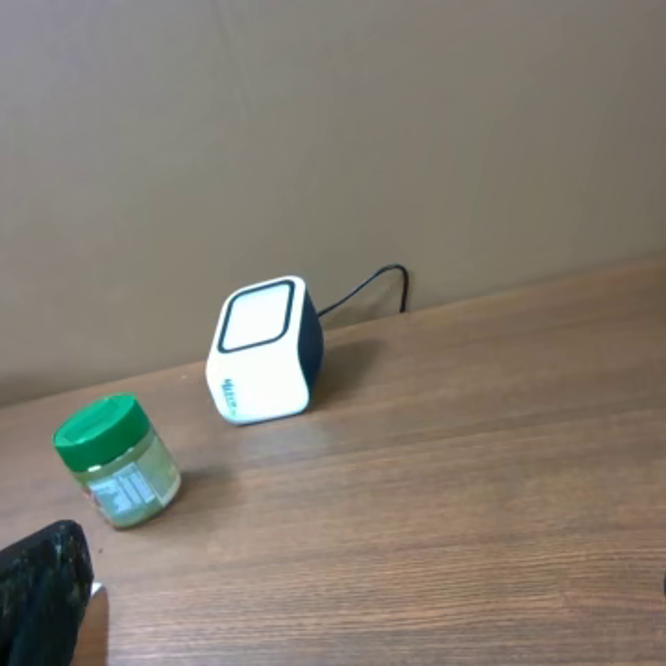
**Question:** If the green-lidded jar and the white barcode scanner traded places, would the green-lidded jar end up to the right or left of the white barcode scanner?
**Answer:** Right.

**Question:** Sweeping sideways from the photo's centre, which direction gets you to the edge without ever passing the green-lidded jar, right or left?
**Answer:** Right.

